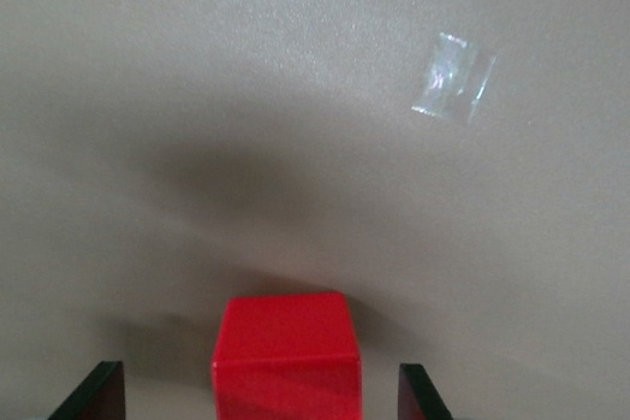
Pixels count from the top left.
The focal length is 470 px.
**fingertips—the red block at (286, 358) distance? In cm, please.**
Estimated at 3.4 centimeters.

